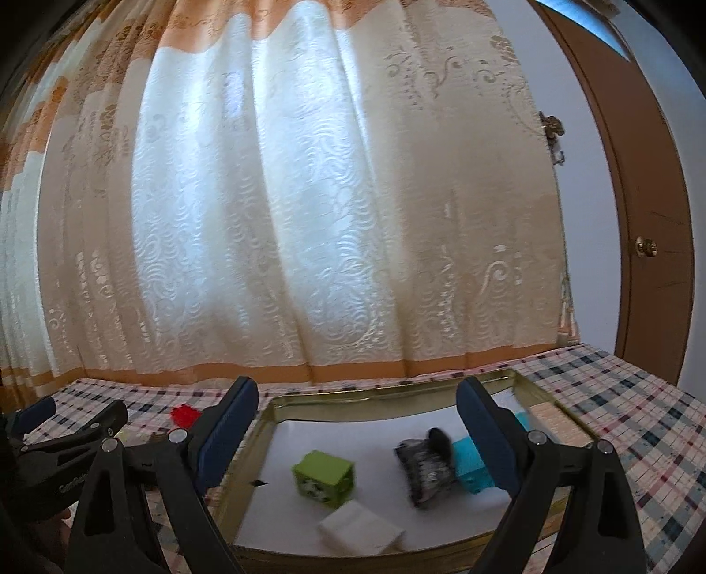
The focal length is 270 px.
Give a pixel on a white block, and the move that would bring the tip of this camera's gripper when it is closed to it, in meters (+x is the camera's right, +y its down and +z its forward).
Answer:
(362, 530), offset (0.003, 0.109, 0.000)

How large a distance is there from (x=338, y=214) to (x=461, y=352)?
0.280 metres

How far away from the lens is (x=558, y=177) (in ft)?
1.326

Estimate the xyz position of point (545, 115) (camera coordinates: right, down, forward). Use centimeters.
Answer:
(42.1, -42.0, 37.9)

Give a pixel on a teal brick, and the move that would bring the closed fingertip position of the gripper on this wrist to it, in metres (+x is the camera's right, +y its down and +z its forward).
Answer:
[472,464], offset (0.085, 0.081, 0.032)

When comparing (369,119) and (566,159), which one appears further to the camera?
(566,159)

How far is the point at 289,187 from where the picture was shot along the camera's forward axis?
0.349 m

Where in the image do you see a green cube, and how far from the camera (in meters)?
(324, 477), 0.171 meters

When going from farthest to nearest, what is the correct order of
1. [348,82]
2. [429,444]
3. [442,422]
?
1. [348,82]
2. [442,422]
3. [429,444]

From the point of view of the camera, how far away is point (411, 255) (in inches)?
14.92

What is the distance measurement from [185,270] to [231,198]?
0.155 metres

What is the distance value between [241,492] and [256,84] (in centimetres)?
52.5

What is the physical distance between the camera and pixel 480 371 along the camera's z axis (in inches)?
15.24

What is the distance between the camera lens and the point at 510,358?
1.344 feet

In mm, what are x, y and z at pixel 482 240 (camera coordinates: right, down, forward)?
(184, -93, 358)

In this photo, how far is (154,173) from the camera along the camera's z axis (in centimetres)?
32.4

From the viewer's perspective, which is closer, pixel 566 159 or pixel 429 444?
pixel 429 444

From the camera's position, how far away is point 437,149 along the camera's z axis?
0.332 meters

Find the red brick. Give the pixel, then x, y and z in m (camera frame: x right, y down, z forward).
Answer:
[185,414], at (-0.226, 0.146, 0.286)

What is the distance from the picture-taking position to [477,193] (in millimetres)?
342

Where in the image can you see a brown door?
(649, 221)

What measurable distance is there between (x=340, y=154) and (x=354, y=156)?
0.018 metres
